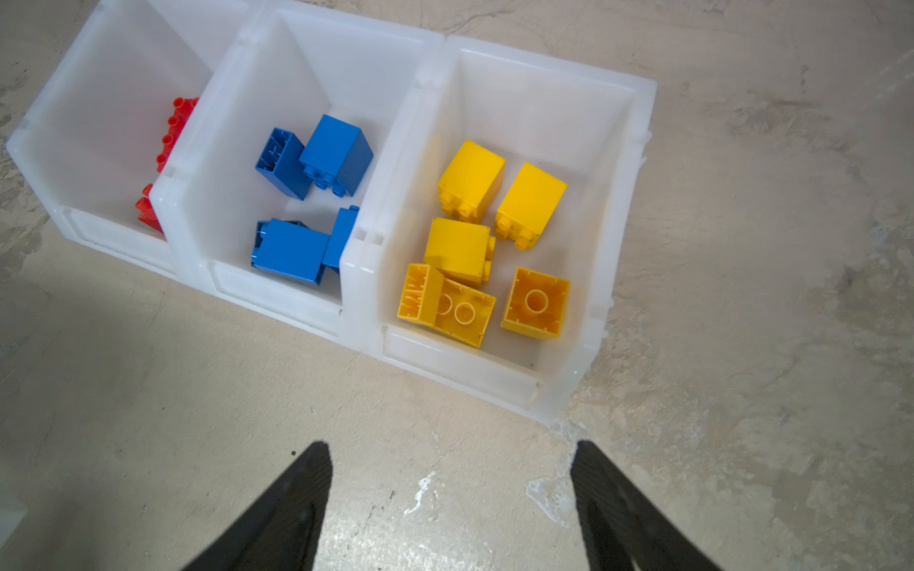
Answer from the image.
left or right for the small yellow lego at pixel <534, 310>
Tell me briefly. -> Right, that's it.
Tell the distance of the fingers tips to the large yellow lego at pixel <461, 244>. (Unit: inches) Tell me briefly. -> Approximately 5.3in.
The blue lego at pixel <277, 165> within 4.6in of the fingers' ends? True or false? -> false
